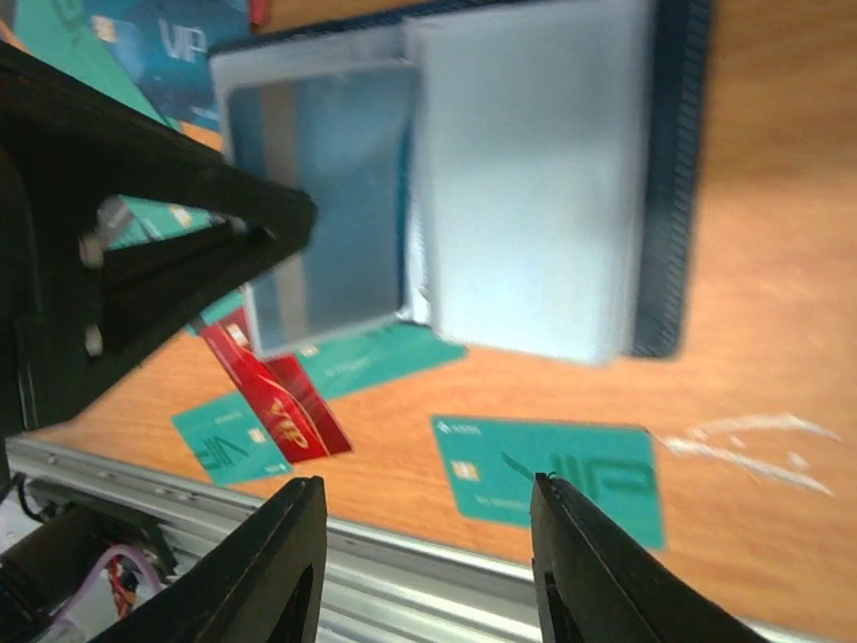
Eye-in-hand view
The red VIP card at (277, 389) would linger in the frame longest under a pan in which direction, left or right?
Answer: left
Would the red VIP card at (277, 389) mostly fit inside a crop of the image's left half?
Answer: yes
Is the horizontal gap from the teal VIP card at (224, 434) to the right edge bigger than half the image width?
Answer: yes
